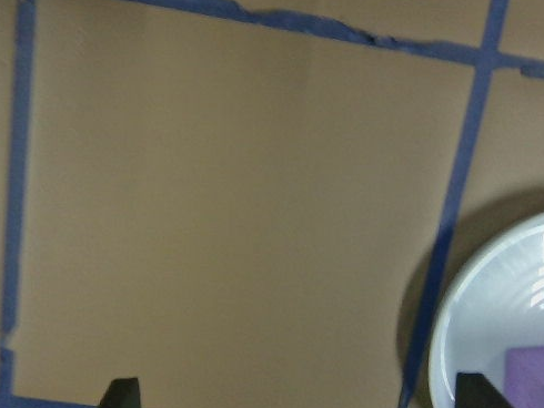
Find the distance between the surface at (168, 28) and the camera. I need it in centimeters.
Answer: 27.5 cm
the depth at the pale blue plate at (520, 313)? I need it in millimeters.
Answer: 325 mm
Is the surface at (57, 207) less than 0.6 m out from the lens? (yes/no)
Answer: Yes
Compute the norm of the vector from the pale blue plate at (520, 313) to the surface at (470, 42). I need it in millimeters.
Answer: 169 mm
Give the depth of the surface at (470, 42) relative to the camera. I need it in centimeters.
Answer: 28.8 cm
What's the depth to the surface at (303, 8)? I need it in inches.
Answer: 10.8 in
